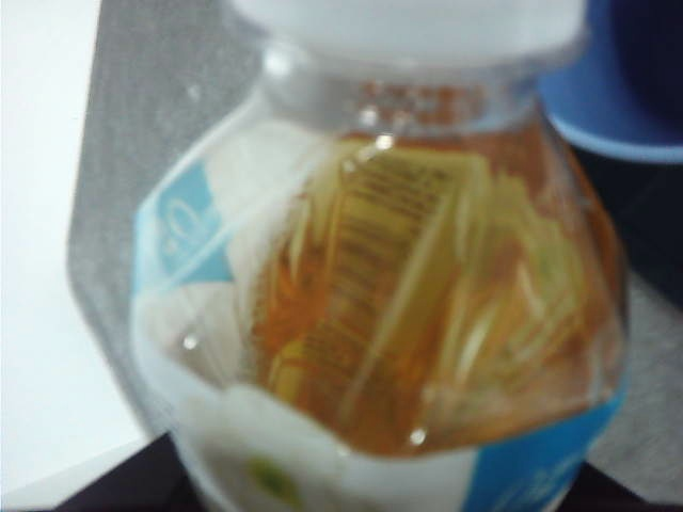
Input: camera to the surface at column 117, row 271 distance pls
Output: 25.1 inches.
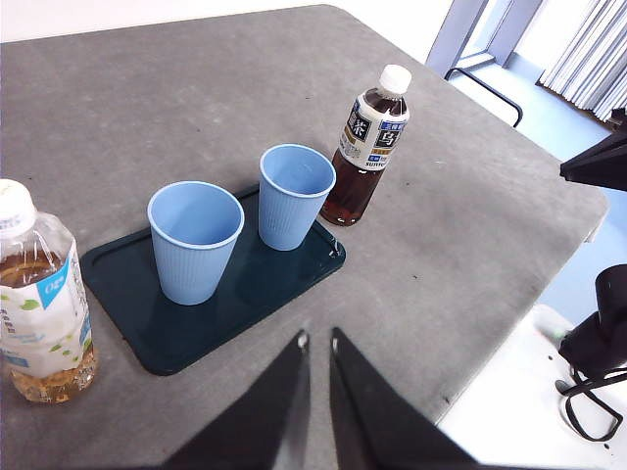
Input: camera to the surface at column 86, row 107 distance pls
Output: 24.6 inches.
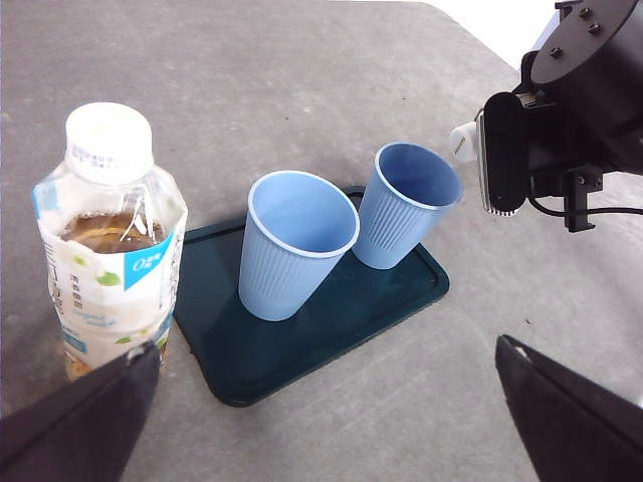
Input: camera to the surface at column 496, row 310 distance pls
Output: 19.3 inches.
